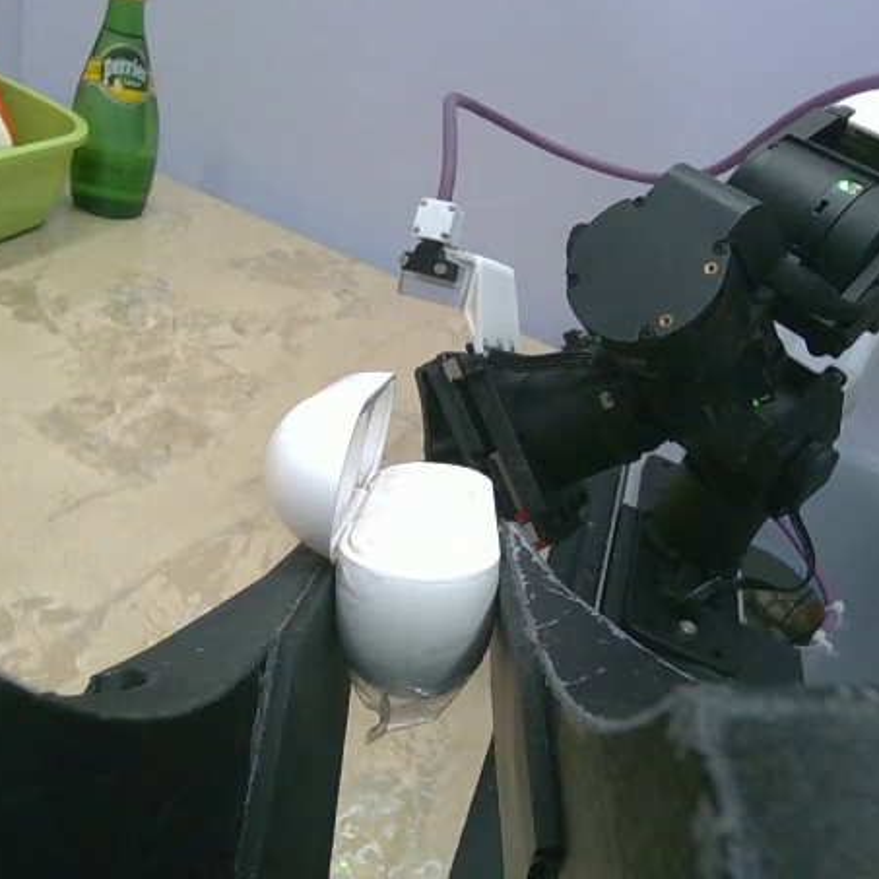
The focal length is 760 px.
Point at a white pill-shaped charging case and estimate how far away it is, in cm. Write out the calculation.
Pixel: (406, 534)
Endpoints: (329, 387), (469, 673)
Size in the image = √((469 − 329)² + (673 − 387)²) = 318 px
Real size ≈ 4.7 cm
Distance from the camera = focal length × real size ÷ size in the image = 760 × 4.7 ÷ 318 = 11.2 cm
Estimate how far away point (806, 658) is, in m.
0.453
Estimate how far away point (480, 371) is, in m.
0.334
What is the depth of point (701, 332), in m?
0.252
